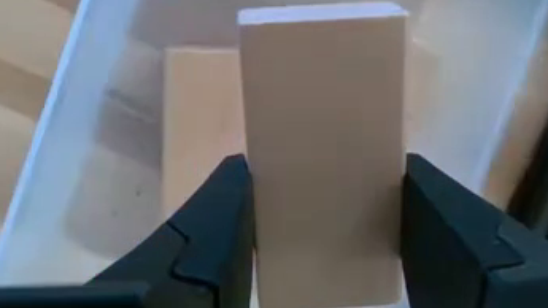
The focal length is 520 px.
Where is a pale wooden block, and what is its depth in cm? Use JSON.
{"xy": [321, 51], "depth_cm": 9.2}
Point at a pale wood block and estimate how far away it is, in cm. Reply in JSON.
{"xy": [202, 129], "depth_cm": 18.1}
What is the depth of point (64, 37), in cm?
19.8
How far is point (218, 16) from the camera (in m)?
0.205
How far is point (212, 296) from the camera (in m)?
0.065
